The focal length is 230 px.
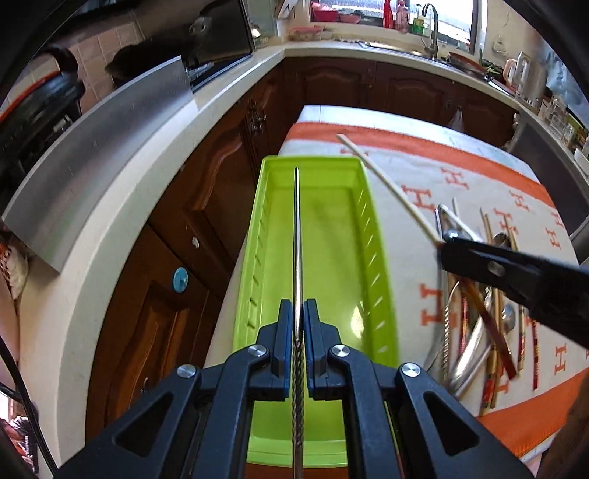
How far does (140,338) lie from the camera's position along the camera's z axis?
8.88 inches

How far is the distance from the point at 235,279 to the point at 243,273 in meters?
0.055

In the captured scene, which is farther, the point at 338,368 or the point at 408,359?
the point at 408,359

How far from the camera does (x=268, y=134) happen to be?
0.629 metres

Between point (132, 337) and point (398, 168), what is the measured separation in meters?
0.435

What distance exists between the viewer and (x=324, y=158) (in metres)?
0.253

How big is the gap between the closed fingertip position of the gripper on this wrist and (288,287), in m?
0.088

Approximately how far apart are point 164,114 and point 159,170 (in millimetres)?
130

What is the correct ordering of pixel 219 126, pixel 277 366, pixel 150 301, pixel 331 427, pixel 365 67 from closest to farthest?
1. pixel 277 366
2. pixel 331 427
3. pixel 150 301
4. pixel 219 126
5. pixel 365 67

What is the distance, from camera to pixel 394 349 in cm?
14.4

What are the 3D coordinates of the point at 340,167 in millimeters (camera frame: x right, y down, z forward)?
(57, -101, 258)

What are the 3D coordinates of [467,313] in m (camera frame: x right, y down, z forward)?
(0.184, 0.067, 0.181)

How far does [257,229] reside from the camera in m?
0.217

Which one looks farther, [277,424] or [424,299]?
[424,299]

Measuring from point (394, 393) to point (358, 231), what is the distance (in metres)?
0.200

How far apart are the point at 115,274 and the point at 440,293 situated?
1.073ft

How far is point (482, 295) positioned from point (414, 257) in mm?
99

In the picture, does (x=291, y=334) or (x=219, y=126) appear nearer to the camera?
(x=291, y=334)

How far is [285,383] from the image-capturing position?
6.9cm

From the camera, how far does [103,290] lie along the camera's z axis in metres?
0.151

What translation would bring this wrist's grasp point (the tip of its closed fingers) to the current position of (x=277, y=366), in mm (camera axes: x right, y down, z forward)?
(-5, 7, -56)

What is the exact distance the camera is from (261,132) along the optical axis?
55.6 cm

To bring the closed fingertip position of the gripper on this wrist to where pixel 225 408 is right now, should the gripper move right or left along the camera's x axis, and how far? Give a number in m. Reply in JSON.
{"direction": "left", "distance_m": 0.019}

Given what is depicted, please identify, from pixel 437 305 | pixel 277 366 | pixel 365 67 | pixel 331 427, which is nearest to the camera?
pixel 277 366

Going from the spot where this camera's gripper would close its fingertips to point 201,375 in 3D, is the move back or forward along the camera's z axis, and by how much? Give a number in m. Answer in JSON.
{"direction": "back", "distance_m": 0.061}

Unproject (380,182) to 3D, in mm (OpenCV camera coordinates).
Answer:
(122, -95, 291)

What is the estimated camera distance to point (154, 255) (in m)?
0.250
